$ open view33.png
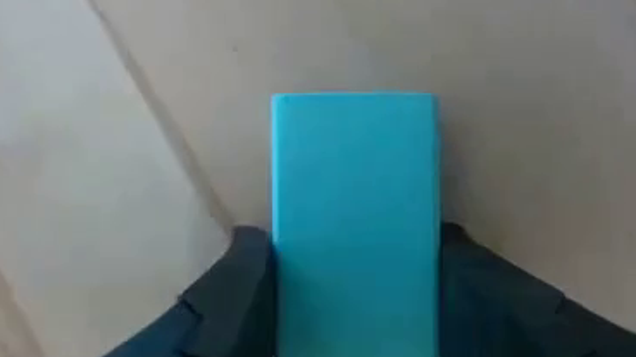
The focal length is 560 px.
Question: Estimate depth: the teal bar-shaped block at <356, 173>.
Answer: roughly 0.096 m

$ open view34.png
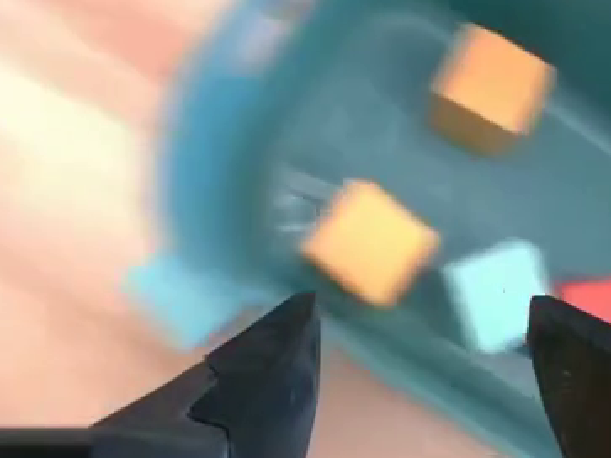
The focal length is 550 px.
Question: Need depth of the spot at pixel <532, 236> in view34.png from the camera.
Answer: roughly 0.197 m

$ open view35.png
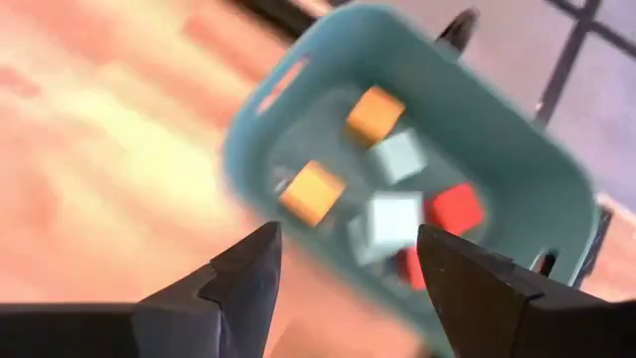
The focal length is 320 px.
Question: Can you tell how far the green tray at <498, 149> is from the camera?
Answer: roughly 0.219 m

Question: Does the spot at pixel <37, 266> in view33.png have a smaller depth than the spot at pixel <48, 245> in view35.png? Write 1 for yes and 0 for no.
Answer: 1

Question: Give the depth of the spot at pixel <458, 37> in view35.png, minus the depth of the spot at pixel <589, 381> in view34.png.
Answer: 0.186 m

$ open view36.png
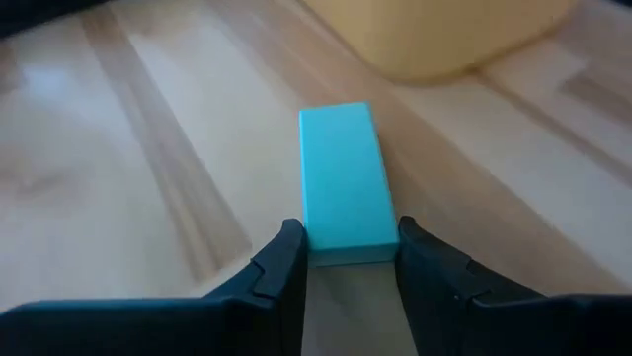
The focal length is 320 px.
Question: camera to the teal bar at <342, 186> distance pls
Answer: roughly 0.112 m

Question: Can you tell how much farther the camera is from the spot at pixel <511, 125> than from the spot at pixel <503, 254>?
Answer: roughly 0.030 m

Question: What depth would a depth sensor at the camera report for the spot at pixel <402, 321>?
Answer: roughly 0.096 m

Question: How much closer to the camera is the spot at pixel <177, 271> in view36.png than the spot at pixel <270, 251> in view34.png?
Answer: 0.084 m

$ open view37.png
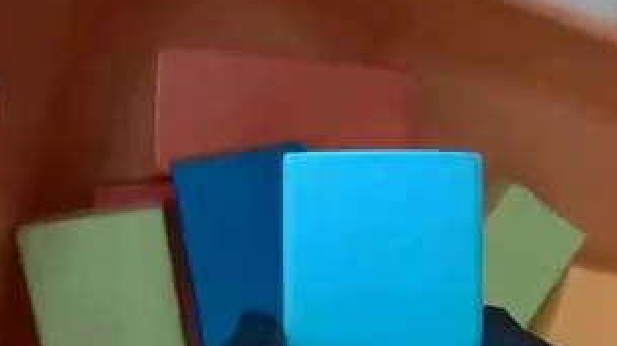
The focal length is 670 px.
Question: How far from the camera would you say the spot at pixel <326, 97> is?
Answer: roughly 0.163 m

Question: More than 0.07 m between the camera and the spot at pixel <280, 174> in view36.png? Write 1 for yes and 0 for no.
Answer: 1

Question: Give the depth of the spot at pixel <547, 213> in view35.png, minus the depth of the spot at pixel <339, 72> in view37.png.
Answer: 0.045 m

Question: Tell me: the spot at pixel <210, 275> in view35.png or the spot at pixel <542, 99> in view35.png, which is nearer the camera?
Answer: the spot at pixel <210, 275> in view35.png

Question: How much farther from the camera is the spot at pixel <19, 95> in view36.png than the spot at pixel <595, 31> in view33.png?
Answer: 0.058 m

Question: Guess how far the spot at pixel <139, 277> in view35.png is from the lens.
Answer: roughly 0.215 m

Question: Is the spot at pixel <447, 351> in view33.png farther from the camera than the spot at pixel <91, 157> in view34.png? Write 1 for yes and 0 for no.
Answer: 0

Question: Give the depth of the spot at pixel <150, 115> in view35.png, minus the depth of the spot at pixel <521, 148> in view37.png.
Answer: 0.037 m

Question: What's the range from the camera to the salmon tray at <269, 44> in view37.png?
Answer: roughly 0.168 m

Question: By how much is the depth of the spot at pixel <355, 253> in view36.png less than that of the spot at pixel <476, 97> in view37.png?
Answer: 0.085 m

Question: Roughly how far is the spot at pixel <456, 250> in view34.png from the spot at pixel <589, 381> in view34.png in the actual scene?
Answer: roughly 0.121 m

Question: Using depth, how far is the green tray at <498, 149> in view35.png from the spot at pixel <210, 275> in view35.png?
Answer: roughly 0.213 m

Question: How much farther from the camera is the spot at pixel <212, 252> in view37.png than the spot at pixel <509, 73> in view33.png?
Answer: 0.029 m

